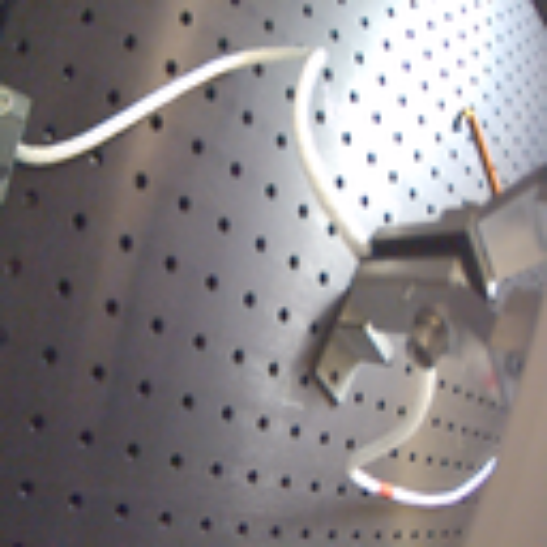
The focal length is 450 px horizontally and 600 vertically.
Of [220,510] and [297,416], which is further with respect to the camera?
[297,416]

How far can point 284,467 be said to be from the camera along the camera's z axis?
261mm

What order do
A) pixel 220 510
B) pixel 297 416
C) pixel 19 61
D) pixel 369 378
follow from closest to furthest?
pixel 19 61
pixel 220 510
pixel 297 416
pixel 369 378

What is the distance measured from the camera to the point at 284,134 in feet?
0.858

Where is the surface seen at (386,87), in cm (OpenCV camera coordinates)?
(8.1, -10.5, 31.4)

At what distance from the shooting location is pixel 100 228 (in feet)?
0.656

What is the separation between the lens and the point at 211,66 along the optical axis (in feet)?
0.741

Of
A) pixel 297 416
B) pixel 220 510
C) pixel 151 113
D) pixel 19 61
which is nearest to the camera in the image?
pixel 19 61

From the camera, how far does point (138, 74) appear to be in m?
0.210

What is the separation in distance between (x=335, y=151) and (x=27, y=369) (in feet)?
0.671

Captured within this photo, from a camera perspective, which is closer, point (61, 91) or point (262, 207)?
point (61, 91)

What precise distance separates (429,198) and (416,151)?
0.099 feet

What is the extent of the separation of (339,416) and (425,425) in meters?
0.097

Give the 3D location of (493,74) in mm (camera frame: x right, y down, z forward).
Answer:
(226, -159, 415)

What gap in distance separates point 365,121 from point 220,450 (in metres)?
0.189

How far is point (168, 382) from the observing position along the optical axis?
0.220m

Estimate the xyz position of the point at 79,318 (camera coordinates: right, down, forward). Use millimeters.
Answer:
(-92, 14, 194)

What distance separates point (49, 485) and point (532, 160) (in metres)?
0.529

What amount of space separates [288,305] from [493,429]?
0.914 feet

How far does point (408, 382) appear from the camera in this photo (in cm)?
32.7

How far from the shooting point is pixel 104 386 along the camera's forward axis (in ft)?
0.659

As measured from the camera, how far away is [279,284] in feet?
0.852

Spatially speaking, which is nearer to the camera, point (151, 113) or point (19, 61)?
point (19, 61)
